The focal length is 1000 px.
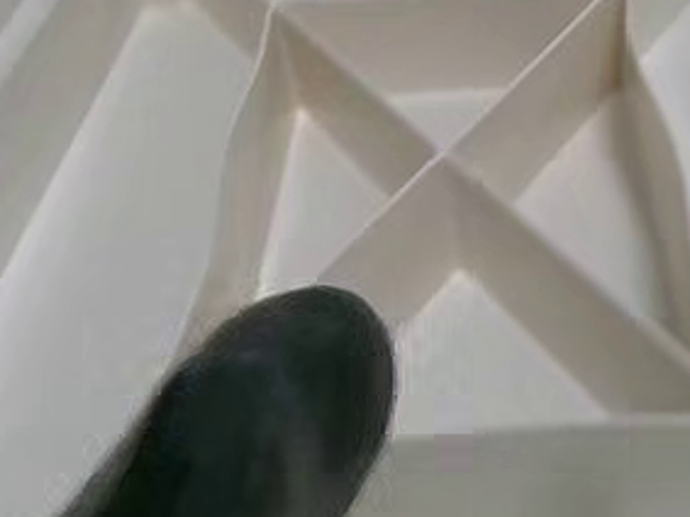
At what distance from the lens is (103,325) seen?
201mm

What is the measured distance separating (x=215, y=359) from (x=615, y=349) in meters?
0.099

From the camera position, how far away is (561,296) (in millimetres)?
174

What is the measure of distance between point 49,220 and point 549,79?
11.7 cm

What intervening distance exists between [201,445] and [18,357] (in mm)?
140

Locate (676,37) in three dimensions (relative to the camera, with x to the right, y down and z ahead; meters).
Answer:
(0.086, -0.057, 0.247)

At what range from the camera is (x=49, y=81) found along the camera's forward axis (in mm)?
260

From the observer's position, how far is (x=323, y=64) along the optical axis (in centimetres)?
24.4

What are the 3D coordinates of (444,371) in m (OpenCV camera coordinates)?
(0.018, 0.021, 0.179)

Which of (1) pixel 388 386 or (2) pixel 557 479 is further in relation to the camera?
(2) pixel 557 479

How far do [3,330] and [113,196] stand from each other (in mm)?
43

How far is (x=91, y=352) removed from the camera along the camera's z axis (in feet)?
0.642

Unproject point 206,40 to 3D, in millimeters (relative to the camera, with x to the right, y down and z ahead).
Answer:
(-39, -62, 288)

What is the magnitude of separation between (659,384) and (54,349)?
115mm

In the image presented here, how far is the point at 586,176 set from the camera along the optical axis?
21.5 centimetres

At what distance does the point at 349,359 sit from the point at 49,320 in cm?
13.1

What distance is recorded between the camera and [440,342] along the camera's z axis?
7.26 inches

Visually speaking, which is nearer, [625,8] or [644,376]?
[644,376]

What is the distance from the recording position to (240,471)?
6.9 centimetres

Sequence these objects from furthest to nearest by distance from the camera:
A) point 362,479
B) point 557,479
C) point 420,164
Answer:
1. point 420,164
2. point 557,479
3. point 362,479

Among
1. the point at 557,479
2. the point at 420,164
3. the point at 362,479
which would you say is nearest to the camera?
the point at 362,479

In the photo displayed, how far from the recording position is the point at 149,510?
0.065m

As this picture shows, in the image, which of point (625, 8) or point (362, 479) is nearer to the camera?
point (362, 479)
